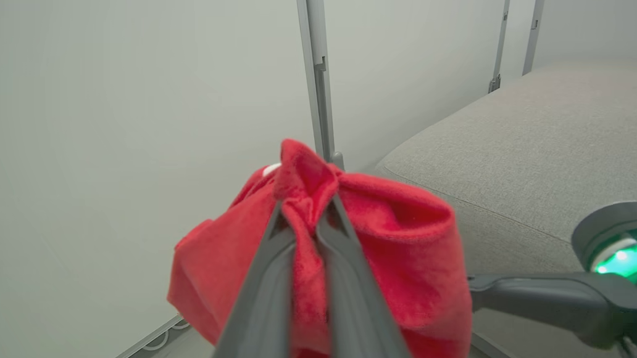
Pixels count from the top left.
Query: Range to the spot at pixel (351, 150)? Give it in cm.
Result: 88.5 cm
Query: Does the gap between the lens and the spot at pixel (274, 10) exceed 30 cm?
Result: yes
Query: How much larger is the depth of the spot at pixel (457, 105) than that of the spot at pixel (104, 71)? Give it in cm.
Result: 83.9 cm
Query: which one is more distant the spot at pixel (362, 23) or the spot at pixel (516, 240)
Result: the spot at pixel (362, 23)
